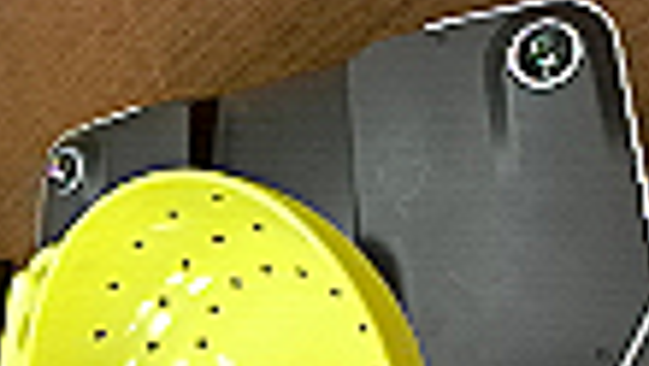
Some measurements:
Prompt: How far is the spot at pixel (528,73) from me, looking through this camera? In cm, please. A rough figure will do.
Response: approximately 42 centimetres

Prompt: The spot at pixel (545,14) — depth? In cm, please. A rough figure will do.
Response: approximately 42 centimetres

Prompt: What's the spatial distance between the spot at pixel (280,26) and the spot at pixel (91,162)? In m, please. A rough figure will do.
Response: approximately 0.36 metres

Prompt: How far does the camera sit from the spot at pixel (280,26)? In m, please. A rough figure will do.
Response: approximately 0.85 metres

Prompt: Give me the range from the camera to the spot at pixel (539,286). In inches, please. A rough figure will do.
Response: approximately 15 inches

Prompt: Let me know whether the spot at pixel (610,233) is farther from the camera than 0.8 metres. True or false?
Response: false

